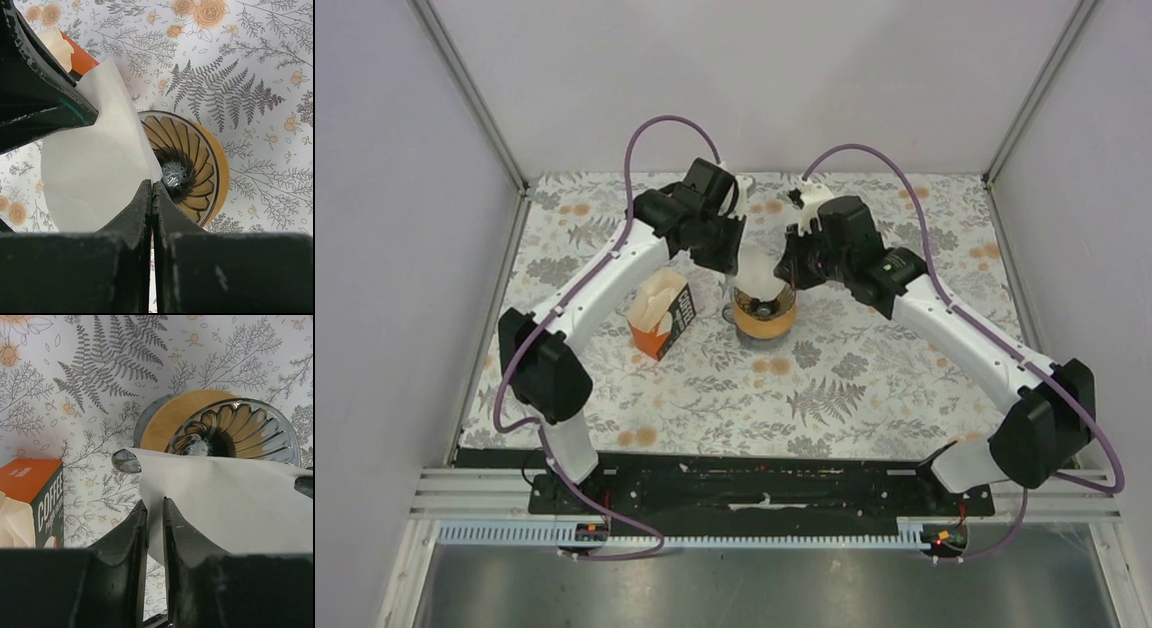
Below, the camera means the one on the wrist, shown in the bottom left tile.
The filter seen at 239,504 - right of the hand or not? yes
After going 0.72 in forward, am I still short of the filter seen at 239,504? no
